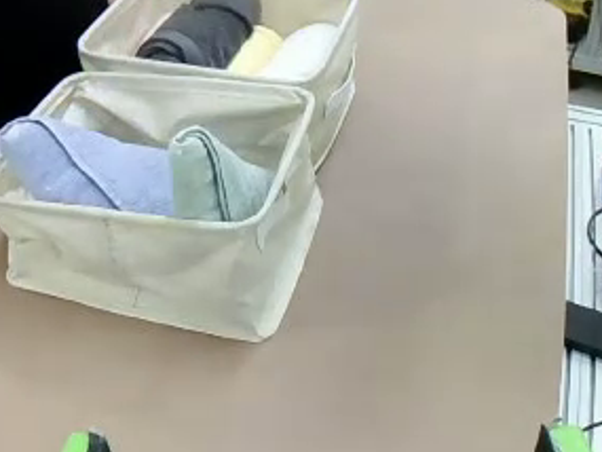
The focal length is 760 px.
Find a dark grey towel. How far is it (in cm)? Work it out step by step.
Pixel: (208, 30)
Endpoints: (181, 9), (232, 60)
Size in pixels = sqrt((232 - 181)^2 + (60 - 9)^2) = 72 px
Actual size: about 8.3 cm
Distance from the camera = focal length * actual size / size in pixels = 760 * 8.3 / 72 = 87.6 cm
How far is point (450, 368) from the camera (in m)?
0.667
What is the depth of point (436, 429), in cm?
62.1
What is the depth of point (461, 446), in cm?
60.9
